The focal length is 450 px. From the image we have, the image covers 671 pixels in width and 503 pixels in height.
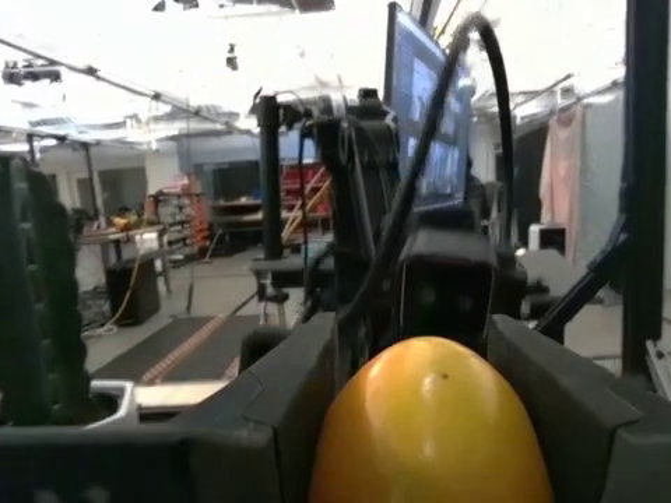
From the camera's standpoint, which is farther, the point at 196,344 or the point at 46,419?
the point at 196,344

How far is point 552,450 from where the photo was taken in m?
0.073

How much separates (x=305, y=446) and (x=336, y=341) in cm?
2.8

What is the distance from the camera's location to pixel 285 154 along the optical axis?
1.156 metres

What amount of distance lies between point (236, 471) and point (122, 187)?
5567 millimetres

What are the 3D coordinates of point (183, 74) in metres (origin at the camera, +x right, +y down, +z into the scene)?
(-1.557, -1.832, 4.834)

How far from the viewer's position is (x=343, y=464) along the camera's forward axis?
7.3cm

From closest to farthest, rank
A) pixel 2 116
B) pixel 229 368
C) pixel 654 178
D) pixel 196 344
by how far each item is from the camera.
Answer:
pixel 654 178 → pixel 229 368 → pixel 196 344 → pixel 2 116

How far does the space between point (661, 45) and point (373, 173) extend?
0.350m

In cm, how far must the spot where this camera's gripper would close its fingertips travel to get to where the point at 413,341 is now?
1.9

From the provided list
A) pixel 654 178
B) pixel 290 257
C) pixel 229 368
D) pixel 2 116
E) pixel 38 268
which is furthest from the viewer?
pixel 2 116

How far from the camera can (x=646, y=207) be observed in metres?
0.480

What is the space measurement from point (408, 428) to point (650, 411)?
3.5cm

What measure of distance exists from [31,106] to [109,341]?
281.0 centimetres

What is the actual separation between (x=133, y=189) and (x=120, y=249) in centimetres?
123.2

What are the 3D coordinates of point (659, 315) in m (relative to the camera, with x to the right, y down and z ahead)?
(0.380, 0.075, 0.497)

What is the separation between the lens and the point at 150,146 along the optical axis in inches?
200.39

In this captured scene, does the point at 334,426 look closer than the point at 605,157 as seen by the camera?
Yes

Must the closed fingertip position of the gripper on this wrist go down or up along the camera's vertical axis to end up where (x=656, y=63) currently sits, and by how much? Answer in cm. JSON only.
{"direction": "up", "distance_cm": 22.1}

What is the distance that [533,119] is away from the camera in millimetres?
4369

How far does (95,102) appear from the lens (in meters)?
4.916

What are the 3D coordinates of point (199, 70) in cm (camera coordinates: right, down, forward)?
(-139.6, -187.4, 481.7)

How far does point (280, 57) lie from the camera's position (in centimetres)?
462.4

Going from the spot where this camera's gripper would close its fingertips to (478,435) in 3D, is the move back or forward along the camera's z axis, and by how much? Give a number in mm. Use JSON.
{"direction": "back", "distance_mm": 38}

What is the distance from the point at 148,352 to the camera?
3174mm

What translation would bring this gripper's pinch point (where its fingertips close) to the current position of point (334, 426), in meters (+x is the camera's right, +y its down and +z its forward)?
(-0.019, 0.011, -0.029)

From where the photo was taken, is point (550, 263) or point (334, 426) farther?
point (550, 263)
